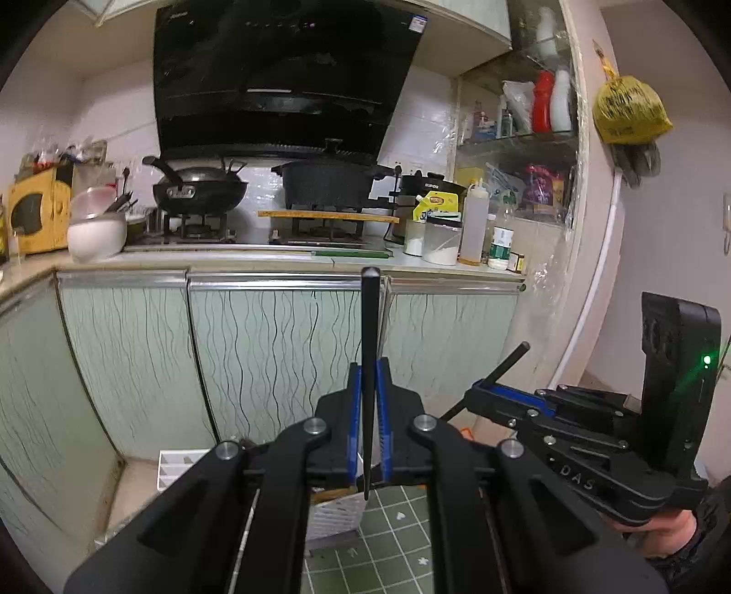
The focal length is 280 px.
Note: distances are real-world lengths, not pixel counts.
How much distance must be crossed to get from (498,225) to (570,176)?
279 millimetres

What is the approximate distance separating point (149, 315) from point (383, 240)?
833 millimetres

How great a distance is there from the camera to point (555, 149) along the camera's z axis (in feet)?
1.997

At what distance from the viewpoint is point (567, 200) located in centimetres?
57.5

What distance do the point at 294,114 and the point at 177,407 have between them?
1.008 meters

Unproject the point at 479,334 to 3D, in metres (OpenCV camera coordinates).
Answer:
(0.330, 0.090, 0.761)

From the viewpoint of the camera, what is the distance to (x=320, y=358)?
66.5cm

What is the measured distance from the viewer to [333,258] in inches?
24.54

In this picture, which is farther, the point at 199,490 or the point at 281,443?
the point at 281,443

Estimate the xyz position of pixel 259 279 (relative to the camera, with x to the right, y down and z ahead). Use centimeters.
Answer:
(-22.3, -5.0, 56.1)

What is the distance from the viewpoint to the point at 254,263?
55.0 cm

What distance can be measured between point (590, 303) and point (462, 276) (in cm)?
40.3

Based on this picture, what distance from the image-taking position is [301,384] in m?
0.678

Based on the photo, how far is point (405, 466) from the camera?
65 millimetres

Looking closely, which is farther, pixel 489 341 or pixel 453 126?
pixel 453 126

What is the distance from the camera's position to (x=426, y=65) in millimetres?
902

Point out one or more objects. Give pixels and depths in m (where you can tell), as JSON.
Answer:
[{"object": "green table", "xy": [389, 539], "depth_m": 0.323}, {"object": "white holder", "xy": [336, 514], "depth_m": 0.266}, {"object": "small white tray", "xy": [181, 466]}]
